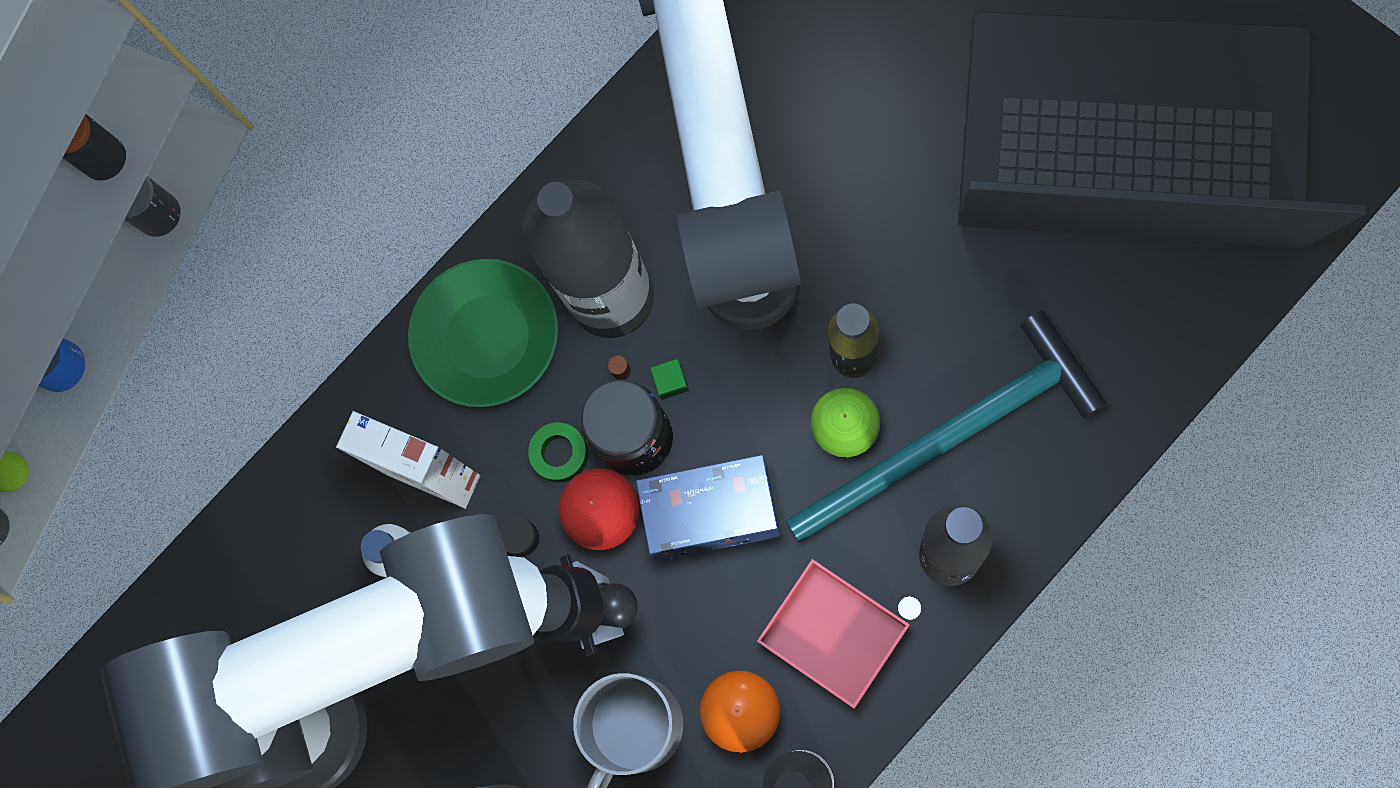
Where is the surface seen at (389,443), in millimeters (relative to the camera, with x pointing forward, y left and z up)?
(1485, 282, -45)

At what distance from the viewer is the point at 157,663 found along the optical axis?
1.224m

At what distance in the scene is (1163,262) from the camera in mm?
1620

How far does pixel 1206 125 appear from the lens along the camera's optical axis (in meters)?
1.632

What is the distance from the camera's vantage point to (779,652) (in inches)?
62.07

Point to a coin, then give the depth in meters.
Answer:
(909, 608), 1.574 meters

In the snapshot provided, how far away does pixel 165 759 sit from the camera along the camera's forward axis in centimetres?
120.9

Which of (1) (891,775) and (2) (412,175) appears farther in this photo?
(2) (412,175)

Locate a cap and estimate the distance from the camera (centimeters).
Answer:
[519,536], 159.8 centimeters

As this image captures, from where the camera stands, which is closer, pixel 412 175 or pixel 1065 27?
pixel 1065 27

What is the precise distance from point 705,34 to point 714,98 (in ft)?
0.219

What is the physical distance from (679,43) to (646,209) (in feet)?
1.129

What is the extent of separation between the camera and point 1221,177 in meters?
1.618

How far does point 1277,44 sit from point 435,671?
1033 millimetres

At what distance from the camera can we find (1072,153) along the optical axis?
163.9 cm

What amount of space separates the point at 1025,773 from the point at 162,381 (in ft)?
4.654

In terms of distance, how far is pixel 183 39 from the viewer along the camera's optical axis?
8.681ft

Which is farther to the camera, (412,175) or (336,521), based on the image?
(412,175)

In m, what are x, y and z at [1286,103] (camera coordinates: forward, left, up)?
(1.628, -0.583, 0.289)
